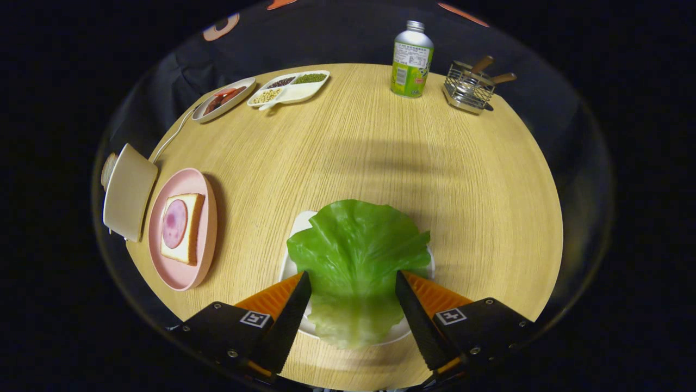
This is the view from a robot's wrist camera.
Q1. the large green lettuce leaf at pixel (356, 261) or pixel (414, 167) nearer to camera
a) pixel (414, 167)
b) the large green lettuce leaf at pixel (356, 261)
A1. b)

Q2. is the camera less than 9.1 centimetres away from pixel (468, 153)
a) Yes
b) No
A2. b)

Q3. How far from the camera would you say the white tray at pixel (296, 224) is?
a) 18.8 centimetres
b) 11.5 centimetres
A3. a)

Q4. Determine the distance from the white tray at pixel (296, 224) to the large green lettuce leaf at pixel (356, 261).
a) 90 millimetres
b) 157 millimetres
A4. a)

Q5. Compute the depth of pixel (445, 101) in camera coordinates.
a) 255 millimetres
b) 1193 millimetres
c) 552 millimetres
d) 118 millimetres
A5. a)

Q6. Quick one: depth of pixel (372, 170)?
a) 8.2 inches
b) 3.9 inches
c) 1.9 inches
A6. a)

